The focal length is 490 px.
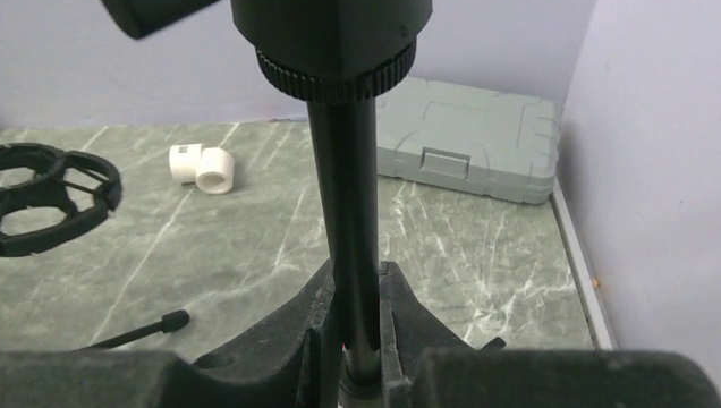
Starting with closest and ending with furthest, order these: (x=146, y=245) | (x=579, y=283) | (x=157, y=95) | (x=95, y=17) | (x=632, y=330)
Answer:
(x=632, y=330)
(x=579, y=283)
(x=146, y=245)
(x=95, y=17)
(x=157, y=95)

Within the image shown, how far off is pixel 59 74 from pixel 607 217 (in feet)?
1.880

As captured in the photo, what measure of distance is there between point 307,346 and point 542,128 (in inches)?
17.10

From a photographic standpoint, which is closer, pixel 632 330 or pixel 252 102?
pixel 632 330

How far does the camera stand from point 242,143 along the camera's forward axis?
543 mm

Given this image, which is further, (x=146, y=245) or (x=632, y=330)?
(x=146, y=245)

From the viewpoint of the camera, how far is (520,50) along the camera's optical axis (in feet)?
1.624

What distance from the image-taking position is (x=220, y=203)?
48.6 cm

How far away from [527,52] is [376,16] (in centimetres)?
48.5

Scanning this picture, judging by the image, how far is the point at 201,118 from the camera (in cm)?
57.0

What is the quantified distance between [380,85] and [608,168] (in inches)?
16.62

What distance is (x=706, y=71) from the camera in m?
0.295

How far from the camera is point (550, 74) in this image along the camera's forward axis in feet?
1.680

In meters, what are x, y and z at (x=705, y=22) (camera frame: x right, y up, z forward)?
(0.214, 0.113, 0.295)

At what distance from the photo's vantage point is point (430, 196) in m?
0.480

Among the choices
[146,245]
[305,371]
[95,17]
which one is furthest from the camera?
[95,17]

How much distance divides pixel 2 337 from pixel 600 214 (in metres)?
0.520

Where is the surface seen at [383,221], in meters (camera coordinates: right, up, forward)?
(0.022, -0.017, 0.461)

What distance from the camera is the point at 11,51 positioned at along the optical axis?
51.8 cm

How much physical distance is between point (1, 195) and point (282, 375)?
0.824ft

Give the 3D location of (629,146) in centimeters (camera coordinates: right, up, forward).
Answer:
(22.0, 4.7, 39.2)

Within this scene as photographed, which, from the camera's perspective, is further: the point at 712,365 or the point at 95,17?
the point at 95,17

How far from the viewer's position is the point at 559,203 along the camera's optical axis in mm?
474
